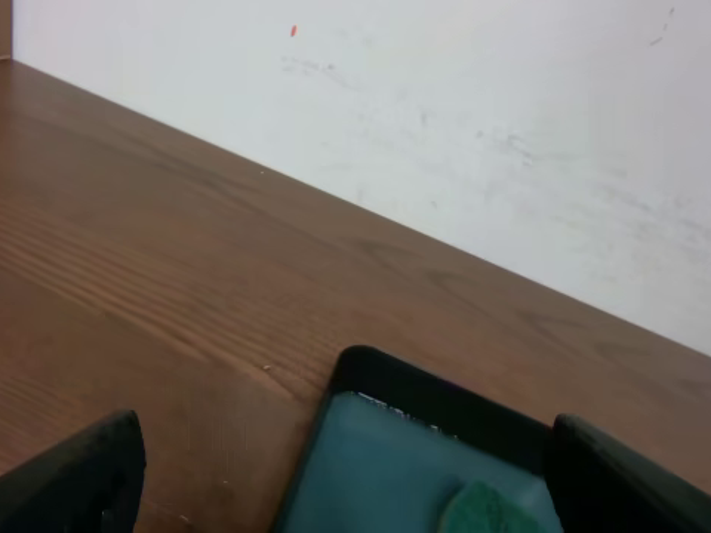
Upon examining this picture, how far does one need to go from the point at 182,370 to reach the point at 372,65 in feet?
1.26

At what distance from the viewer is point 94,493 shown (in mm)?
76

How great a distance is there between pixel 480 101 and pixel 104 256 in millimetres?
403

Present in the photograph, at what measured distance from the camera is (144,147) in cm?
53.7

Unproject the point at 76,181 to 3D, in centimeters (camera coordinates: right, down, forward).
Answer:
(-25.7, -7.8, 43.4)

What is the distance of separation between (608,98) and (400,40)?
224 millimetres

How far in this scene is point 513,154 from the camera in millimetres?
545

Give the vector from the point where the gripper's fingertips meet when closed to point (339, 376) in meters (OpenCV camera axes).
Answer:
(-0.008, 0.040, 0.226)

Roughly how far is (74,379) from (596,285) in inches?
22.40

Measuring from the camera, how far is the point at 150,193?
46.3 cm

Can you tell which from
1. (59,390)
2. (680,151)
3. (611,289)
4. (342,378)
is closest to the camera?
(59,390)

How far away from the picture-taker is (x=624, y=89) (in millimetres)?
494

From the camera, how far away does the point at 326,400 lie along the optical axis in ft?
1.01

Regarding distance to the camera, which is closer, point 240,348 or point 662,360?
point 240,348

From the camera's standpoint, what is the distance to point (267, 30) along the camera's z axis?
1.728ft

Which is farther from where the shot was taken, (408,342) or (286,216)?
(286,216)

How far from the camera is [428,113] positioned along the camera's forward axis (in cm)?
53.9

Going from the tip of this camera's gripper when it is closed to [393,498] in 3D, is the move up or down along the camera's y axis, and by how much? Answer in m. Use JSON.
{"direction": "down", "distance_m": 0.102}

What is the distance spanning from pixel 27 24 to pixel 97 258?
41.3 centimetres

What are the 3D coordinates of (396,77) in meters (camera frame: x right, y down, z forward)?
(0.044, -0.207, 0.527)

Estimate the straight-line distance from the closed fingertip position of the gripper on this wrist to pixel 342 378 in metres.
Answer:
0.23

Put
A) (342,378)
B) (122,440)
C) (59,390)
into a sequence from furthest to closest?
(342,378)
(59,390)
(122,440)

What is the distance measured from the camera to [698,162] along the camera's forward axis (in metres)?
0.52

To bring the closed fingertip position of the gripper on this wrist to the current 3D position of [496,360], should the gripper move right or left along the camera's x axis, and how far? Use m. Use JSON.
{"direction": "right", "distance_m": 0.131}

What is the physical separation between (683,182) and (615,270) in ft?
0.40

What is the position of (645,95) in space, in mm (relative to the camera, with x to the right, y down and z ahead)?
(296, -175, 494)

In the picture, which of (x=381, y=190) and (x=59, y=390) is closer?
(x=59, y=390)
